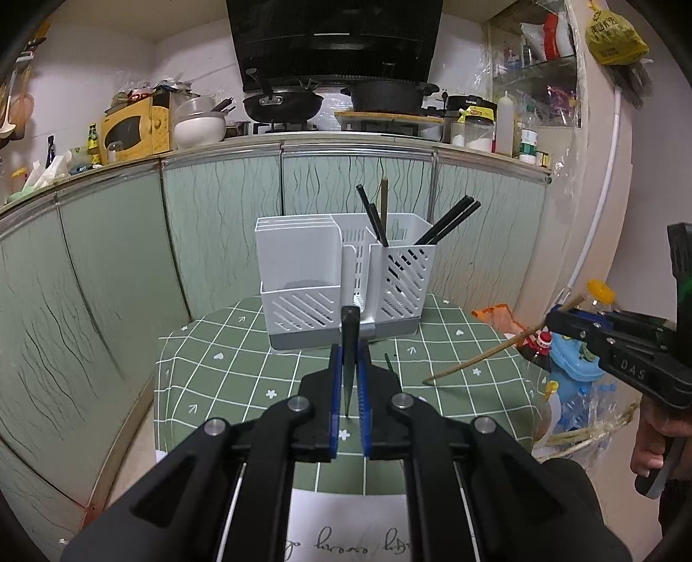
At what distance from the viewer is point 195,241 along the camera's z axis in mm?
825

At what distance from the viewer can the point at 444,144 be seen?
0.661 meters

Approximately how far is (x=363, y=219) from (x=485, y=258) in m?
0.624

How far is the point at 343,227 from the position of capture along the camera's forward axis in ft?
1.275

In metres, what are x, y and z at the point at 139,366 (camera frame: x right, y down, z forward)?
(-0.680, 0.258, 0.649)

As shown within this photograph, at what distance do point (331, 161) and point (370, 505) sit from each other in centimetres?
77.1

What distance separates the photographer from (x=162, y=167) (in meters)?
0.686

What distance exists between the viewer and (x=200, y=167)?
700 mm

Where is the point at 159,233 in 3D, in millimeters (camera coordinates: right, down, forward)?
(-657, -191, 756)

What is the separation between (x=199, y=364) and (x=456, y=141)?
3.165 feet

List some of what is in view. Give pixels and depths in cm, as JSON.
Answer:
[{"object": "white slotted utensil holder", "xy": [342, 277], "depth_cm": 34.7}, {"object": "green checked table", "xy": [242, 368], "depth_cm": 35.0}, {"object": "knife", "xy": [350, 346], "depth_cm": 10.9}]

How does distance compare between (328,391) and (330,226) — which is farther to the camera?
(330,226)

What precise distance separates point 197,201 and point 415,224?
0.728 m

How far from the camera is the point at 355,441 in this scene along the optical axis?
264 millimetres

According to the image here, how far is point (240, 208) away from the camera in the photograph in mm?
771

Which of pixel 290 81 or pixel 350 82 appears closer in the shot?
pixel 290 81

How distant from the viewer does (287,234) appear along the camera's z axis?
1.038 ft
